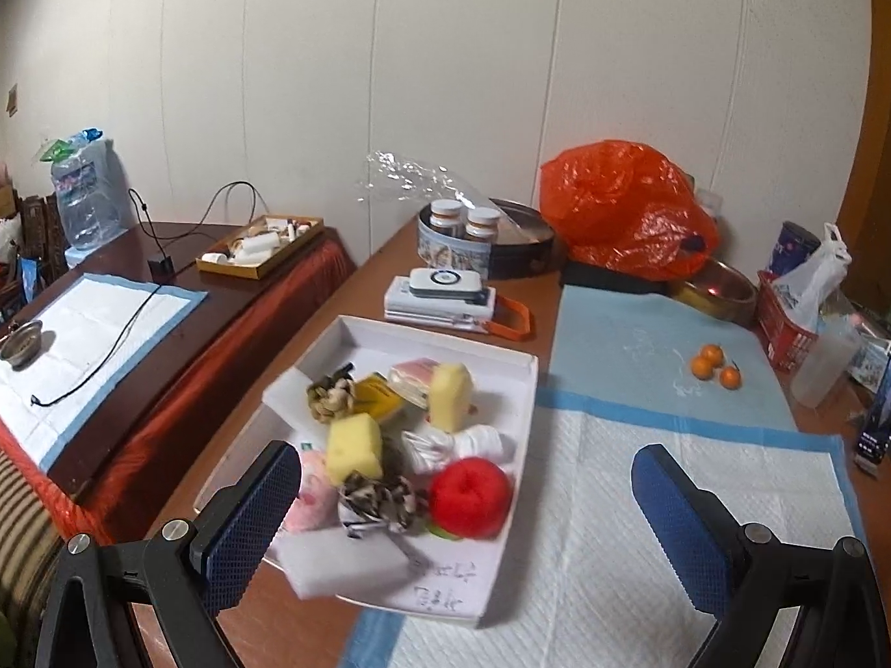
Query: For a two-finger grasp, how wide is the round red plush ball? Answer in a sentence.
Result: Measured across, the round red plush ball comes to 0.066 metres.
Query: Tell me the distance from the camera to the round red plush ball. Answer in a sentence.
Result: From the viewpoint of this photo, the round red plush ball is 0.289 metres away.
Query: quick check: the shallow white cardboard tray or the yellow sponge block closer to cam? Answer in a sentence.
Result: Comparing how far the shallow white cardboard tray and the yellow sponge block are from the camera, the nearer is the yellow sponge block.
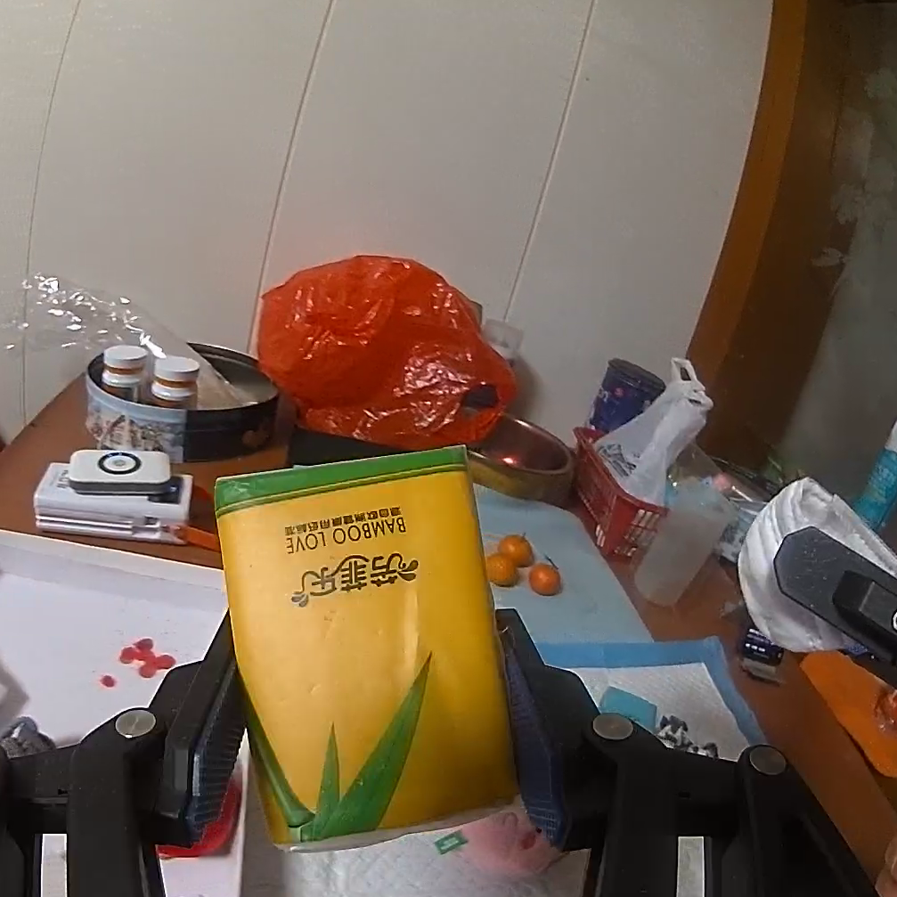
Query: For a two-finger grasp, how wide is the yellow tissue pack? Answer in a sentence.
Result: Measured across, the yellow tissue pack comes to 0.046 metres.
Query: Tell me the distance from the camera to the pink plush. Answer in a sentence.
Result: From the viewpoint of this photo, the pink plush is 0.266 metres away.
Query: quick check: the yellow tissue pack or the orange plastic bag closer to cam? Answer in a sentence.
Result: Comparing how far the yellow tissue pack and the orange plastic bag are from the camera, the nearer is the yellow tissue pack.
